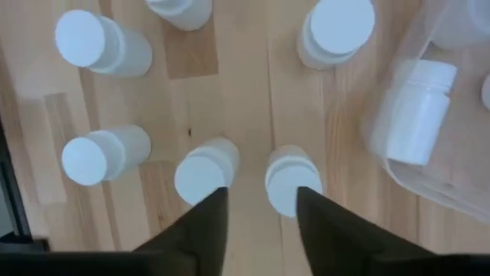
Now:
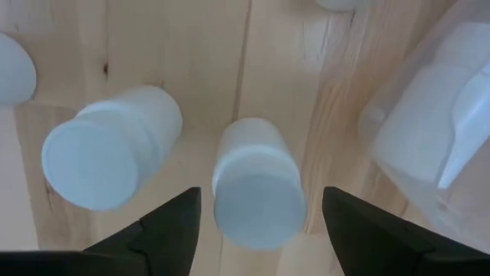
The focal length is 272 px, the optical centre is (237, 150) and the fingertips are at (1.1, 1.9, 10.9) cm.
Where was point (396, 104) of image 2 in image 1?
[377, 115]
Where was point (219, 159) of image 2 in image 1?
[267, 171]
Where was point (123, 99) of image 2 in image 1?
[207, 145]
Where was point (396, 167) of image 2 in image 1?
[389, 157]
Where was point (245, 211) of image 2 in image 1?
[286, 191]
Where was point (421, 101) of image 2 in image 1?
[388, 111]
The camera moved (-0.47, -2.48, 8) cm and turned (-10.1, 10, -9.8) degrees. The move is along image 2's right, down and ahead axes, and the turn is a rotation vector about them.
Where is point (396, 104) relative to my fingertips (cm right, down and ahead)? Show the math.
Match in image 1: (377, 115)
Lens distortion: small
Corrected for the turn = (377, 115) rotated by (10.1, -10, 9.8) degrees = (332, 89)
Shift in x = 332 - 396 = -64 px
Pixels from centre = 332 - 237 = 95 px
Depth = (focal length * move right - pixels from centre * move ahead) / shift = (272 * (-0.47) - 95 * 8) / (-64) = (-127.84 - 760) / (-64) = -887.84 / (-64) = 13.9 cm
Right of the camera = (x - centre x) * depth / focal length = (396 - 237) * 13.9 / 272 = 8.1 cm
Down from the camera = (y - centre y) * depth / focal length = (104 - 150) * 13.9 / 272 = -2.4 cm
Offset = (right, down, depth) - fingertips = (8.1, -2.4, 13.9) - (1.1, 1.9, 10.9) = (7.0, -4.3, 3.0) cm
Would the fingertips close on that exact spot? no
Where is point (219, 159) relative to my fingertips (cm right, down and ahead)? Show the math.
Match in image 1: (267, 171)
Lens distortion: small
Corrected for the turn = (267, 171) rotated by (10.1, -10, 9.8) degrees = (220, 124)
Shift in y = 124 - 159 = -35 px
Pixels from centre = 124 - 150 = -26 px
Depth = (focal length * move down - pixels from centre * move ahead) / shift = (272 * (-2.48) - (-26) * 8) / (-35) = (-674.56 - (-208)) / (-35) = -466.56 / (-35) = 13.3 cm
Right of the camera = (x - centre x) * depth / focal length = (219 - 237) * 13.3 / 272 = -0.9 cm
Down from the camera = (y - centre y) * depth / focal length = (159 - 150) * 13.3 / 272 = 0.4 cm
Offset = (right, down, depth) - fingertips = (-0.9, 0.4, 13.3) - (1.1, 1.9, 10.9) = (-2.0, -1.5, 2.4) cm
Would the fingertips close on that exact spot? no
